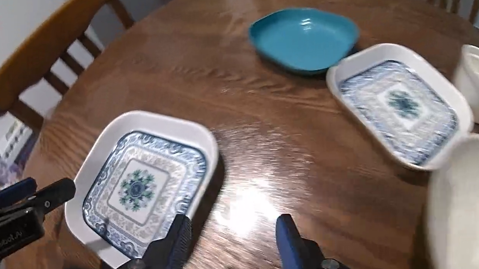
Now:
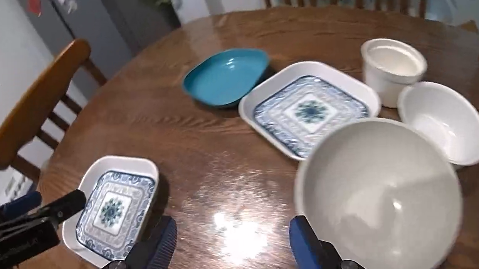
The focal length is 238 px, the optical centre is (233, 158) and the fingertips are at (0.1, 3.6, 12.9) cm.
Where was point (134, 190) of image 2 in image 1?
[172, 164]
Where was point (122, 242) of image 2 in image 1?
[151, 236]
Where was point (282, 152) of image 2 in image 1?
[382, 147]
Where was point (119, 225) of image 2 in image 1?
[148, 211]
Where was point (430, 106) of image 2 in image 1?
out of view
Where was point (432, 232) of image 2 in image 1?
out of view
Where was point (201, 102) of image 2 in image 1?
[271, 61]
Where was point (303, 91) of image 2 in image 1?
[393, 77]
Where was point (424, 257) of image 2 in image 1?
out of view
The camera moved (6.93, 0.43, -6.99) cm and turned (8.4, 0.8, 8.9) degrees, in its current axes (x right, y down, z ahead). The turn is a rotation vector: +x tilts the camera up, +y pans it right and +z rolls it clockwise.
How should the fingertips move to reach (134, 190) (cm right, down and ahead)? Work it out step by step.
Match in image 1: (172, 164)
Lens distortion: too large to triangulate
Estimated depth ~ 27.4 cm
Right of the camera ~ -12.3 cm
Down from the camera ~ 3.9 cm
Offset = (right, down, depth) - fingertips = (-12.3, 3.9, 27.4) - (0.1, 3.6, 12.9) = (-12.4, 0.3, 14.5) cm
Between the fingers? no
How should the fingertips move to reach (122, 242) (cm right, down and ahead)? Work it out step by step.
Match in image 1: (151, 236)
Lens distortion: too large to triangulate
Estimated depth ~ 23.6 cm
Right of the camera ~ -12.6 cm
Down from the camera ~ 9.5 cm
Offset = (right, down, depth) - fingertips = (-12.6, 9.5, 23.6) - (0.1, 3.6, 12.9) = (-12.7, 5.9, 10.7) cm
Between the fingers? no
